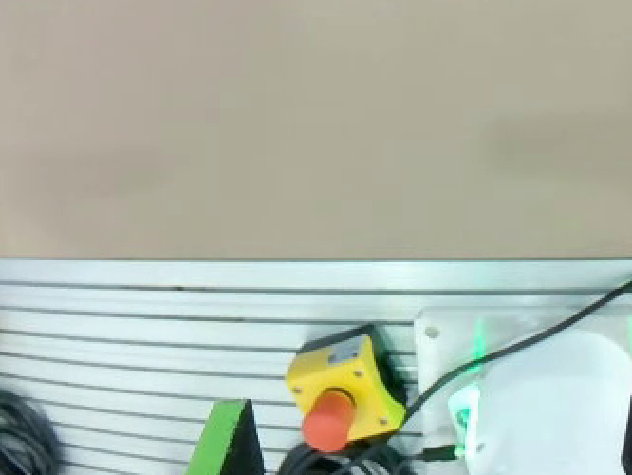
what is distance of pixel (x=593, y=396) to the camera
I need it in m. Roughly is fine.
0.47 m

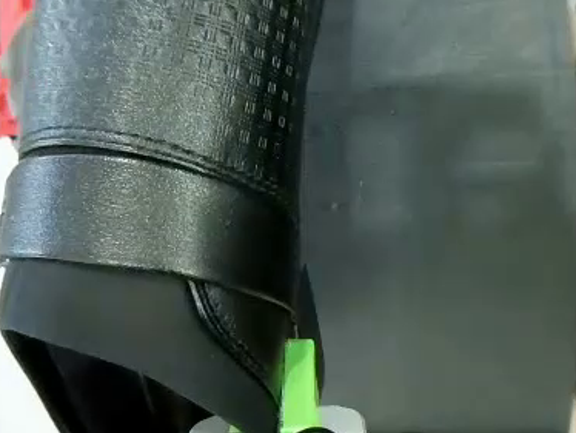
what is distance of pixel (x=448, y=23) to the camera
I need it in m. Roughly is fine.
0.21 m

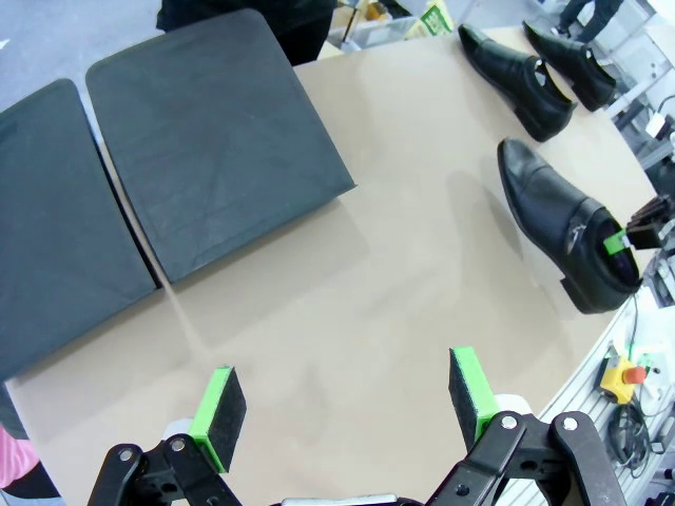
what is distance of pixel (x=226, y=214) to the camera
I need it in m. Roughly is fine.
0.35 m

